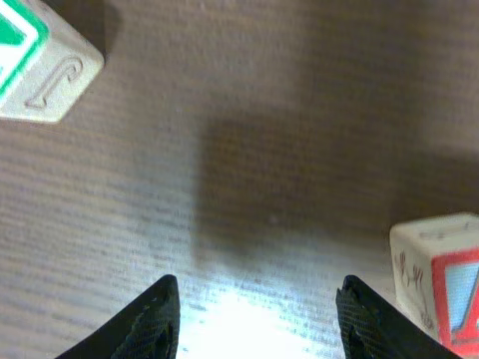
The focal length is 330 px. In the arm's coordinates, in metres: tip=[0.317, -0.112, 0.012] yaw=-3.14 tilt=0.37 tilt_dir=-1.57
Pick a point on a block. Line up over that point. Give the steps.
Block: at (17, 63)
Where the gripper would land: (253, 267)
Error right in the picture ≈ -0.061 m
Error up in the picture ≈ 0.064 m
Picture right, in the arm's axes = (cos(yaw), sin(yaw)) = (cos(-3.14), sin(-3.14)) = (-1.000, -0.002)
Picture up, in the arm's axes = (-sin(yaw), cos(yaw)) = (0.002, -1.000)
Move = error right × picture right + error up × picture up = -0.061 × (-1.000, -0.002) + 0.064 × (0.002, -1.000) = (0.061, -0.064) m
Target = tip + move = (0.317, -0.112) + (0.061, -0.064) = (0.378, -0.176) m
Length of the move = √(0.061² + (-0.064)²) = 0.088 m
Lined up already (within 0.02 m)? 0.088 ≥ 0.02, so no
